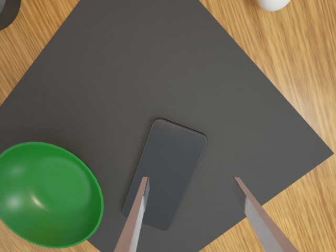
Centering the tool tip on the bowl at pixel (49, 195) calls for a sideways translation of 18.6 cm to the left.
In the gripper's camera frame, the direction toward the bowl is down.
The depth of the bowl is 27.5 cm.
